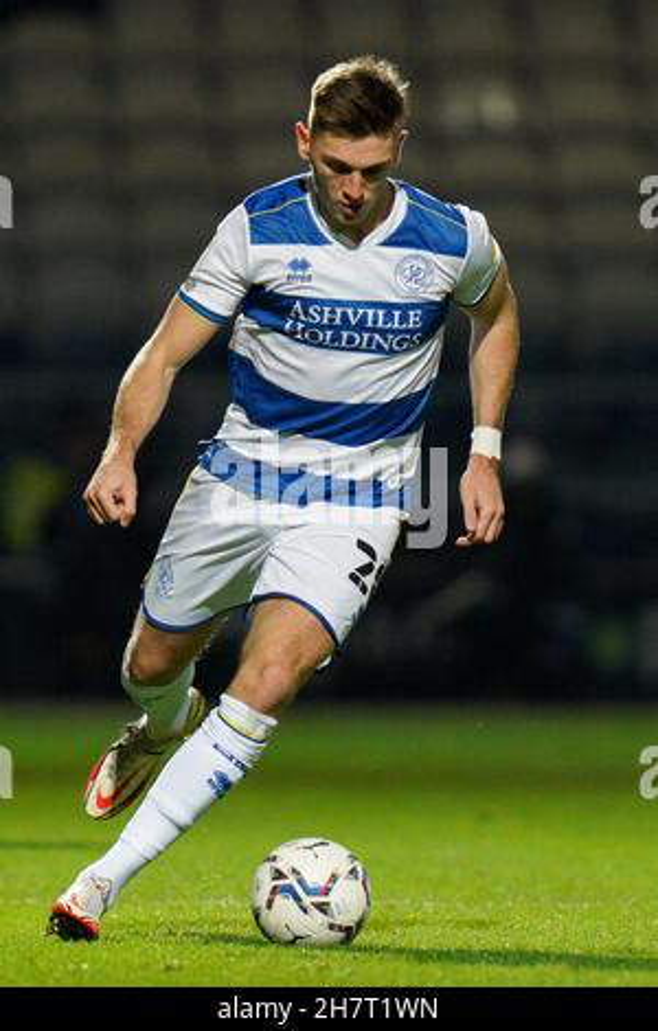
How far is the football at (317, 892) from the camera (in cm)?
534.4
